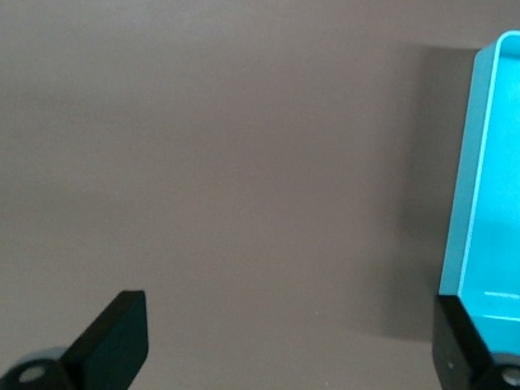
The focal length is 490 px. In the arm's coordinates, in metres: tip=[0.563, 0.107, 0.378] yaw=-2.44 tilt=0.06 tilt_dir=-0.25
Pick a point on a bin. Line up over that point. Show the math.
Bin: pixel (471, 163)
Where the gripper would land: (325, 158)
Error right in the image ≈ 0.142 m
Error up in the image ≈ 0.003 m
Image right, in the arm's axes = (cos(yaw), sin(yaw)) = (cos(-2.44), sin(-2.44)) = (-0.764, -0.645)
Image up, in the arm's axes = (-sin(yaw), cos(yaw)) = (0.645, -0.764)
Move = error right × image right + error up × image up = 0.142 × (-0.764, -0.645) + 0.003 × (0.645, -0.764) = (-0.107, -0.094) m
Target = tip + move = (0.563, 0.107) + (-0.107, -0.094) = (0.456, 0.013) m
Distance to move = √((-0.107)² + (-0.094)²) = 0.142 m
Lined up to begin with (within 0.02 m)? 0.142 ≥ 0.02, so no
